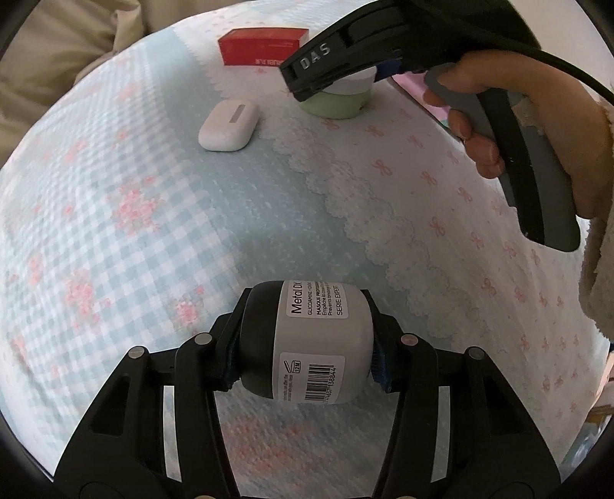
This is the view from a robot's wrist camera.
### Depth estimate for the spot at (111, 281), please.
11.6 cm

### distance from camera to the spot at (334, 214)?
14.1 cm

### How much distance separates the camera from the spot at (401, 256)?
13.1 cm

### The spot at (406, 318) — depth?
11.7 cm

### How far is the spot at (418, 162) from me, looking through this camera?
16.1 cm

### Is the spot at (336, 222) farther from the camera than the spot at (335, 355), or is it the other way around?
The spot at (336, 222)

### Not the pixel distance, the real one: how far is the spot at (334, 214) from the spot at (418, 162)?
8.5 cm

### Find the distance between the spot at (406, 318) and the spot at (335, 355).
6.3 cm

